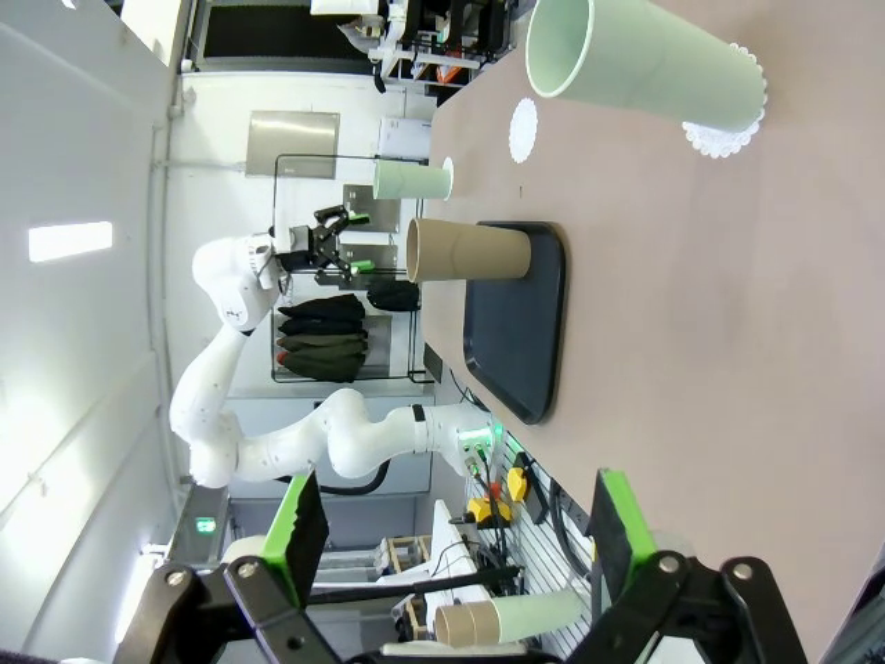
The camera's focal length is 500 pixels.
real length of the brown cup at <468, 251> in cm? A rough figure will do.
17 centimetres.
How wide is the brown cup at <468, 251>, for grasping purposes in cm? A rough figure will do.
7 centimetres.
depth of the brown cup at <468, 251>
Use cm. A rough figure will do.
63 centimetres.
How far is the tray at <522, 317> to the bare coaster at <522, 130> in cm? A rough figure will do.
27 centimetres.
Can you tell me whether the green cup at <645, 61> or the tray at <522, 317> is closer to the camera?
The green cup.
